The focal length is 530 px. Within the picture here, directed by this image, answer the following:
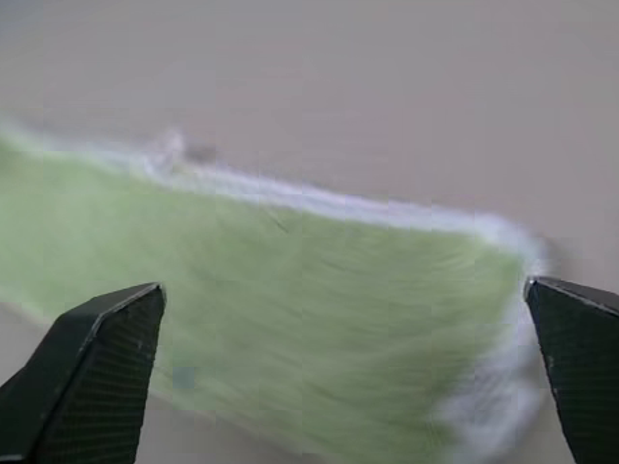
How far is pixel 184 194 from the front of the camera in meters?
0.277

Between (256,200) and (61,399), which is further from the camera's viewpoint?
(256,200)

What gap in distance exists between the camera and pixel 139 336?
0.089 m

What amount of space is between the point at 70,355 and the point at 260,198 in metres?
0.186

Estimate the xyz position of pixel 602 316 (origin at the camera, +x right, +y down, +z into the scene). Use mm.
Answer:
(43, 12, 78)

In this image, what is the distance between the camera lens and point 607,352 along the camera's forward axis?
76 mm

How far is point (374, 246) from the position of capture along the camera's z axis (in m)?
0.214

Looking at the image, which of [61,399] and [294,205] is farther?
[294,205]

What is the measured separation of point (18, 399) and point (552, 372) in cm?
8.3

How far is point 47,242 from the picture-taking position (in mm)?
291

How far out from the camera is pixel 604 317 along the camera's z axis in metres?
0.077

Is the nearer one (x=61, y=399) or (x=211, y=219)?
(x=61, y=399)

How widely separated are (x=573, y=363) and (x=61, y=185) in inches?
12.50

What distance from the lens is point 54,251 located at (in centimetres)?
28.3

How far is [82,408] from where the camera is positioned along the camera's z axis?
0.065 metres

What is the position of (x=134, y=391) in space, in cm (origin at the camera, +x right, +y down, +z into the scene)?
(-2.8, 2.6, 8.3)

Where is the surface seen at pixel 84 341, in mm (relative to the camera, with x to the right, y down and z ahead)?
(-30, 15, 69)

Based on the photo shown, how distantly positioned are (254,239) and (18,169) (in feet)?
0.721

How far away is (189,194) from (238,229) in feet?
0.151

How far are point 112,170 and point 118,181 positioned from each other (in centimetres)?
1.4

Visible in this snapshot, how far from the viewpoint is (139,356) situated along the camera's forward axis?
0.088m
